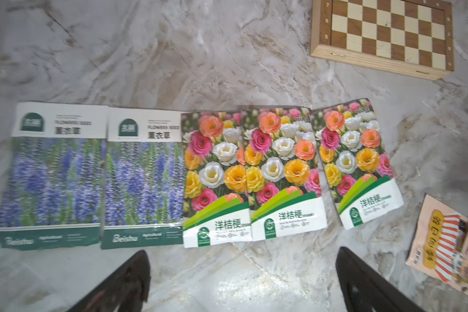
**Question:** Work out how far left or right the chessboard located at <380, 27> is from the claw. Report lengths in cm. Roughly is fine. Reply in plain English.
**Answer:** Roughly 22cm right.

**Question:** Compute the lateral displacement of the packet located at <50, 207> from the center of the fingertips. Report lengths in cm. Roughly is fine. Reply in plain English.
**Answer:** From here, 24cm left.

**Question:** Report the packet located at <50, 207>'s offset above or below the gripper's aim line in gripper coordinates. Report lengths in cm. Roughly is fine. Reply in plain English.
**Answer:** Go 7cm down.

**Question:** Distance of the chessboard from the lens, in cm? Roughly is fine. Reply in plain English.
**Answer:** Close to 30cm.

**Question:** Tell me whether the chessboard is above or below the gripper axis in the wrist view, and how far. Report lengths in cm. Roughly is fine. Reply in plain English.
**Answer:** Go 12cm up.

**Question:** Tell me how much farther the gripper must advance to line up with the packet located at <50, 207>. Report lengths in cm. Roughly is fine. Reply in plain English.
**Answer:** The packet located at <50, 207> is 12cm ahead.

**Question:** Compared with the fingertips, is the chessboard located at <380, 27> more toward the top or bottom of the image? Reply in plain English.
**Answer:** The chessboard located at <380, 27> is closer to the top edge than the fingertips.

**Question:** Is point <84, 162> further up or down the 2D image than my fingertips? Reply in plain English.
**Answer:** Point <84, 162> is further up in the 2D image.

